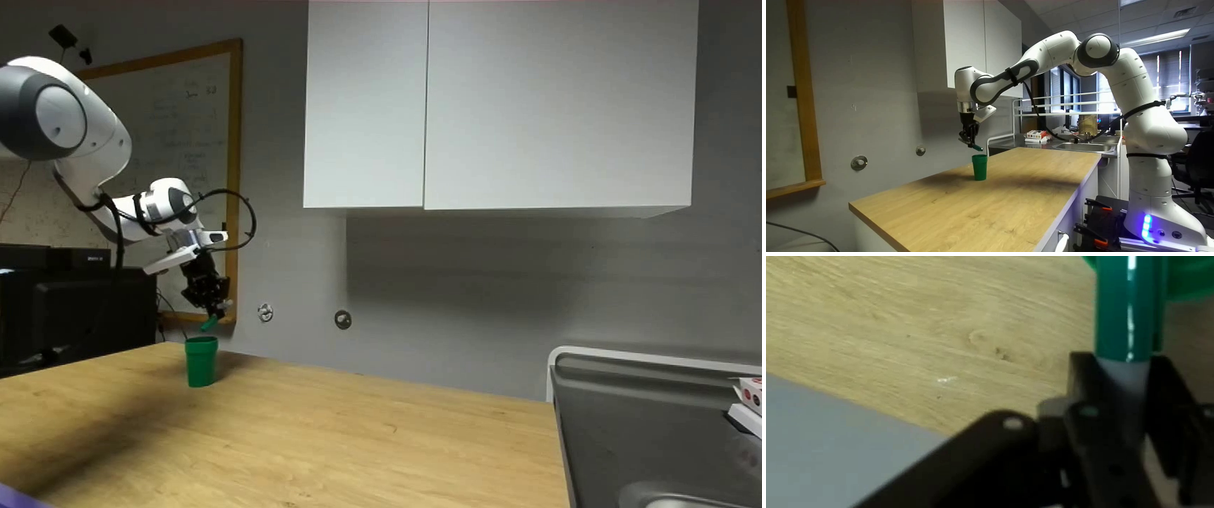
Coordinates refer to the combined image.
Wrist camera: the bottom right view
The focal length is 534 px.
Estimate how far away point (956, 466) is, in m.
0.104
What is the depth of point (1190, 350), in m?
0.322
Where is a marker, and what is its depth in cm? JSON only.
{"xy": [1128, 281], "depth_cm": 15.2}
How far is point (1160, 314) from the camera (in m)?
0.156
